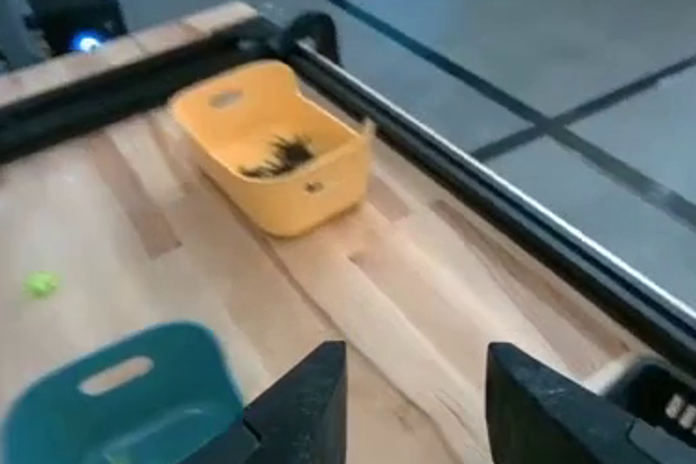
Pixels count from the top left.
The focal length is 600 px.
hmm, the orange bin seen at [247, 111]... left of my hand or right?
Left.
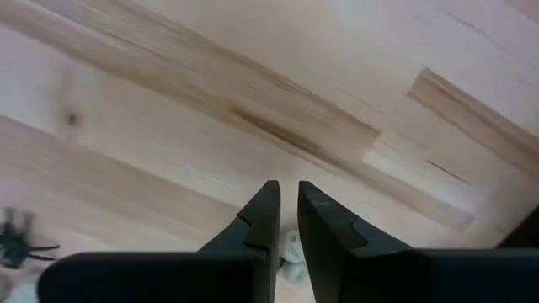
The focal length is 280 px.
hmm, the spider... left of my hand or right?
Left.
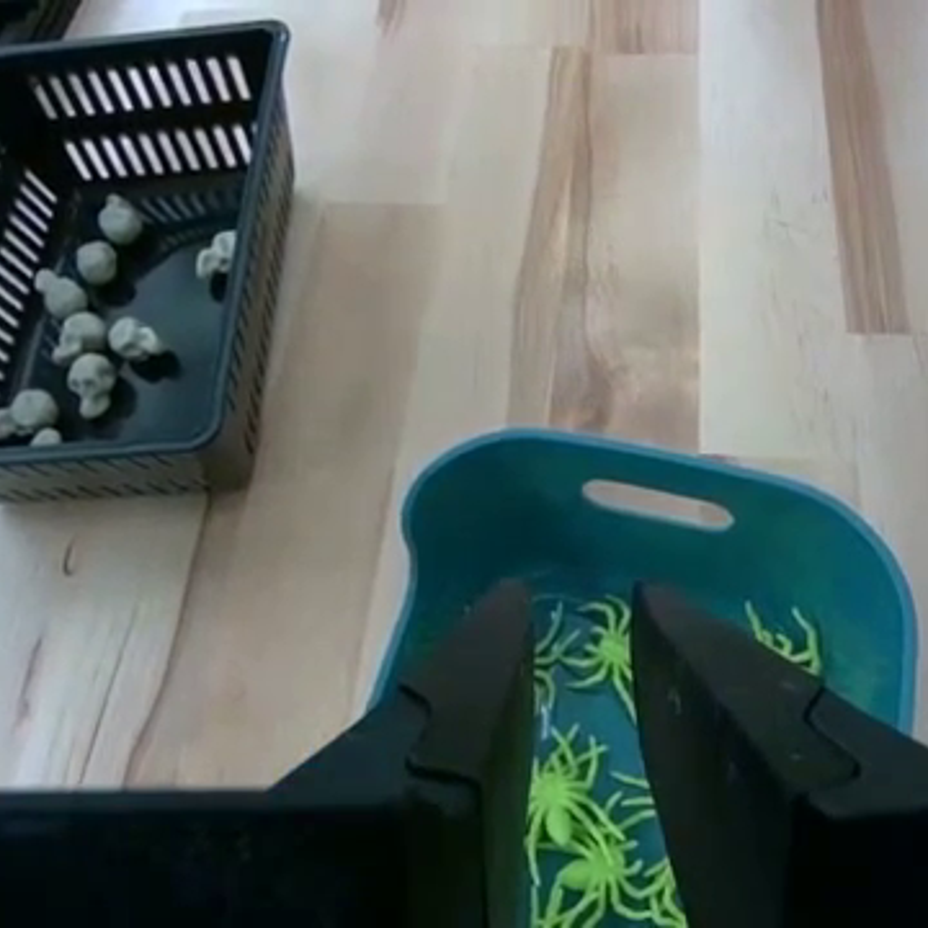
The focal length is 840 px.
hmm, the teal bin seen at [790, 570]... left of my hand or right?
Right.
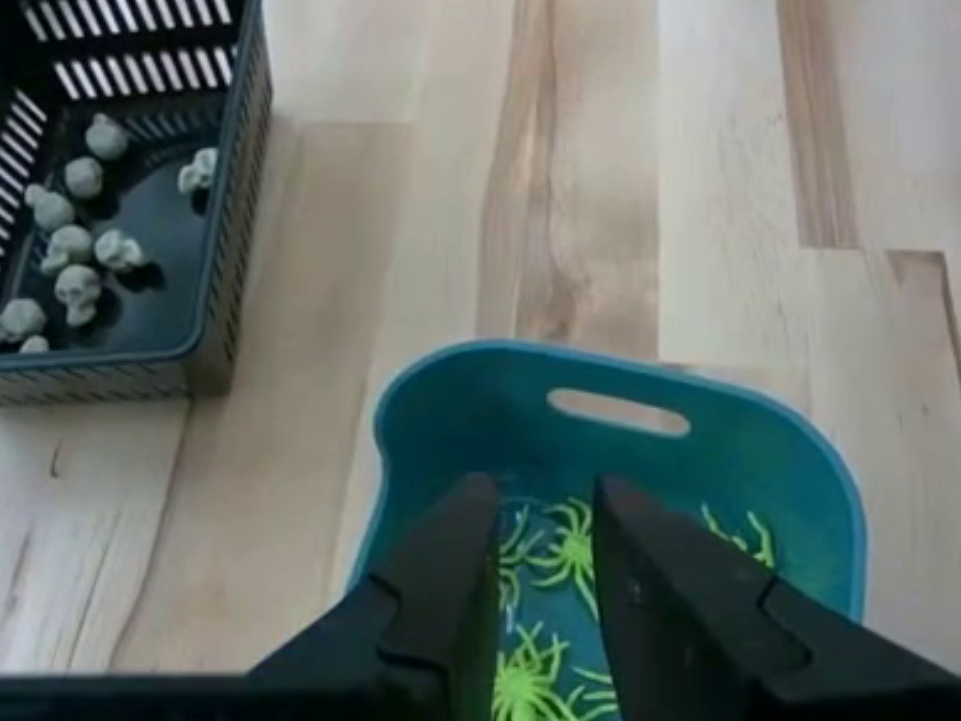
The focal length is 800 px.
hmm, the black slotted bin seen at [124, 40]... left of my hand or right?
Left.
